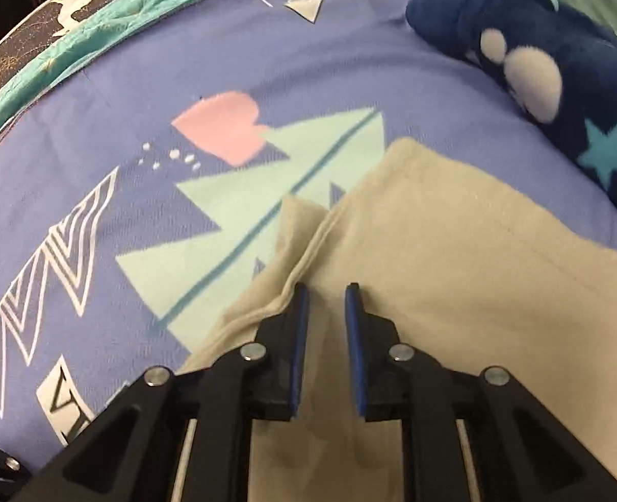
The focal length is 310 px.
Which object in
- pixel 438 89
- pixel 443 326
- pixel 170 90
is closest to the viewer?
pixel 443 326

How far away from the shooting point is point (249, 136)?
16.9cm

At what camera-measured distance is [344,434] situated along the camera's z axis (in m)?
0.098

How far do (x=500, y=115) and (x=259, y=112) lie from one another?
0.562ft

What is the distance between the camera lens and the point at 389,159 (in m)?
0.142

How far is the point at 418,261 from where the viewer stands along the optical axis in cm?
11.9

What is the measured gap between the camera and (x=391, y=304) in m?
0.114

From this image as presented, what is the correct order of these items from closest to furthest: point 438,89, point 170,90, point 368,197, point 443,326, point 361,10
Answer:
point 443,326 < point 368,197 < point 438,89 < point 170,90 < point 361,10

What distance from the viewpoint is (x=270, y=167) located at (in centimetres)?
15.6

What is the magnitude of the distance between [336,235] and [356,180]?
3.7cm

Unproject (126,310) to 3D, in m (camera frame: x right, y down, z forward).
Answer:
(-0.087, 0.030, 0.130)

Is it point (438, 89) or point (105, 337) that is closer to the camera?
point (105, 337)

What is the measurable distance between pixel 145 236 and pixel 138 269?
18 millimetres

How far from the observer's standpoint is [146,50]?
26.4cm

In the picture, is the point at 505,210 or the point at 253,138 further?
the point at 253,138

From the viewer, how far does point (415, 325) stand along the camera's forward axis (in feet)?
0.362

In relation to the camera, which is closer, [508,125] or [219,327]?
[219,327]

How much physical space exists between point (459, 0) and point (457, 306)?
257 millimetres

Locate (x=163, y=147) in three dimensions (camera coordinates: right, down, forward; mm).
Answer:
(-91, -61, 172)

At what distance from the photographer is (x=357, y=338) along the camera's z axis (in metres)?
0.090

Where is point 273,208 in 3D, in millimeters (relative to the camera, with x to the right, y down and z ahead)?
(-16, -20, 146)

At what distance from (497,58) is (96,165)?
332 millimetres

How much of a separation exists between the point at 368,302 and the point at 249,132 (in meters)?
0.118
